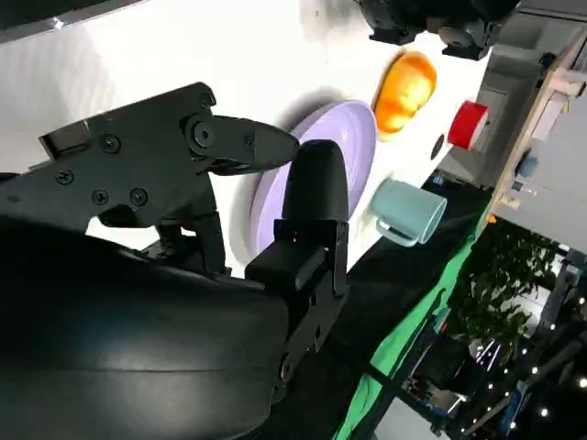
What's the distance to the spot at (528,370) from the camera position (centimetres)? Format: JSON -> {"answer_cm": 451.8}
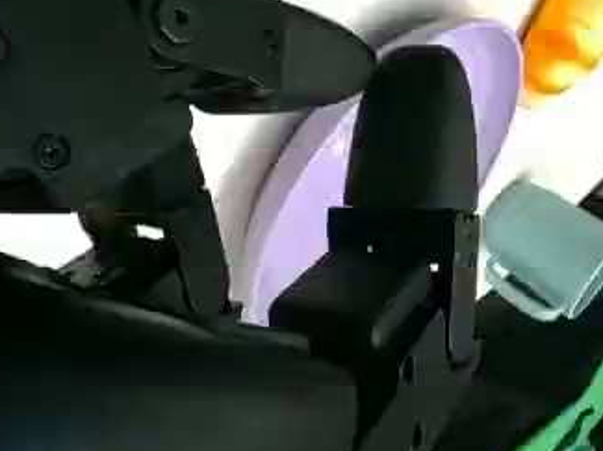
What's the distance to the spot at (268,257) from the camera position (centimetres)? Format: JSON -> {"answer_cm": 34.2}
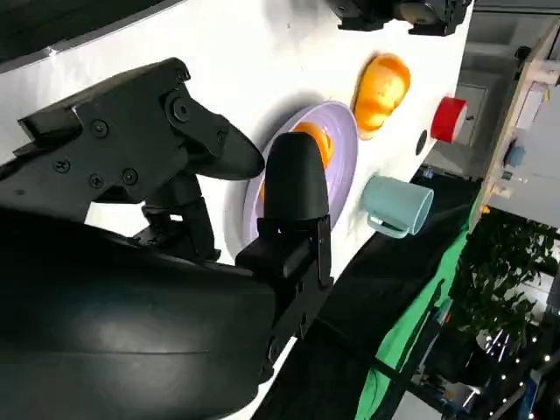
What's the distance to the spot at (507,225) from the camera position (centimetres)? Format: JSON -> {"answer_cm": 377.7}
